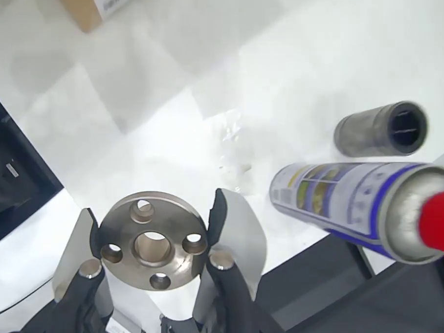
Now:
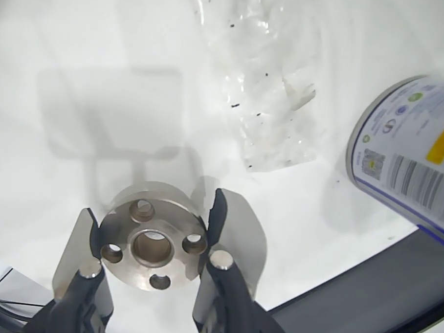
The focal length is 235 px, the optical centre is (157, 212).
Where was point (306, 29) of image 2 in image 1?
[249, 144]
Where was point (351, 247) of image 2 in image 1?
[284, 246]
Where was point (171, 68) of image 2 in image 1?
[199, 151]
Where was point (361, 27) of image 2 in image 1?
[270, 144]
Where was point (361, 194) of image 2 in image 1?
[282, 214]
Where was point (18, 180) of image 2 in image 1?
[126, 186]
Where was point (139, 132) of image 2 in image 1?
[183, 173]
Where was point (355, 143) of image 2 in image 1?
[273, 187]
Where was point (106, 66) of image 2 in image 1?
[176, 148]
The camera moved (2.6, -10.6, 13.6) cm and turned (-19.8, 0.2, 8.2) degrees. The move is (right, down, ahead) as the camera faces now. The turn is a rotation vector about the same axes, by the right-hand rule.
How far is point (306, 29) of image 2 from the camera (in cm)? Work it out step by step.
Match in image 1: (249, 144)
Lens distortion: too large to triangulate
Depth by eye: about 9.1 cm
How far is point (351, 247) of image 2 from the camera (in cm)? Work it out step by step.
Match in image 1: (284, 246)
Lens distortion: too large to triangulate
Depth by eye: about 15.2 cm
